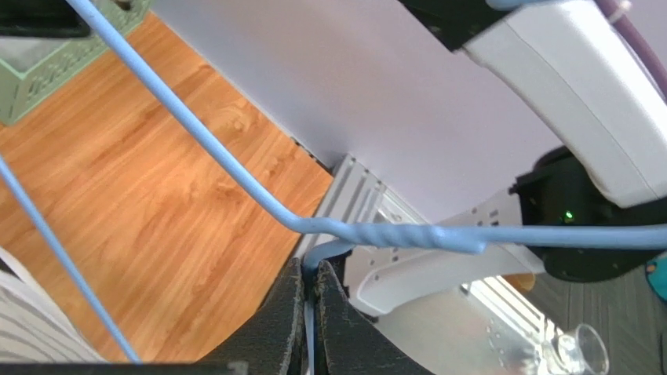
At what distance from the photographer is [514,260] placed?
402mm

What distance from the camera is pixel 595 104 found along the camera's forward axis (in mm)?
283

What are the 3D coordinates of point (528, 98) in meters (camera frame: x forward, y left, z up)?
(0.284, -0.106, 0.048)

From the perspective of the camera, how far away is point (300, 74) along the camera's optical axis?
751mm

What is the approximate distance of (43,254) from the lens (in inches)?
19.63

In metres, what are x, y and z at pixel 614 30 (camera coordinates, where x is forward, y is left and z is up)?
(0.267, -0.143, 0.080)

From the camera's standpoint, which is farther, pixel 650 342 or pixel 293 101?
pixel 650 342

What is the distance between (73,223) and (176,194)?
0.129 meters

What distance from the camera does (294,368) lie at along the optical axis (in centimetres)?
7.6

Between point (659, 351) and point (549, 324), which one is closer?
point (549, 324)

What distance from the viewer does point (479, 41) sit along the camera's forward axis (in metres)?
0.248

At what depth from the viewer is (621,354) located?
8.933ft

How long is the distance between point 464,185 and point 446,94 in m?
0.170

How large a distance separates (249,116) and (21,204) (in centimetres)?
36.4

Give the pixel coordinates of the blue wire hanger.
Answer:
(193, 123)

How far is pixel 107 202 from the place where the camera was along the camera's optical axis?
0.565m

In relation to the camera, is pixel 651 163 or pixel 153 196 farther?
pixel 153 196

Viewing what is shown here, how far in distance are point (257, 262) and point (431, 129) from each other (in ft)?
1.056
